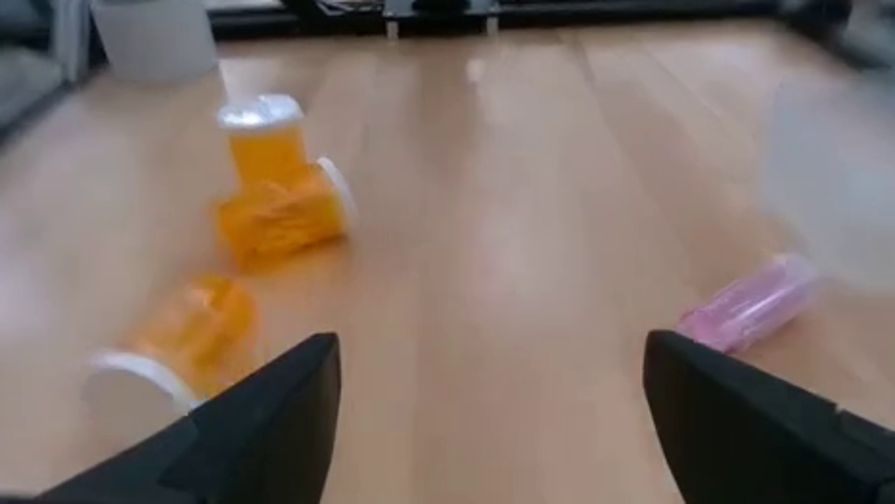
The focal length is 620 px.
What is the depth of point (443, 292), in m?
0.321
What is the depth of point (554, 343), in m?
0.288
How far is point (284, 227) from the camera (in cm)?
33.2
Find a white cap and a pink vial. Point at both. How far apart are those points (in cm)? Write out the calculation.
White cap: at (138, 397), depth ≈ 23.0 cm
Pink vial: at (761, 301), depth ≈ 27.6 cm
Gap across the image ≈ 25.7 cm
Depth gap = 27.6 − 23.0 = 4.6 cm
Distance = √(gap across the image² + depth gap²) = √(25.7² + 4.6²) = 26.1 cm
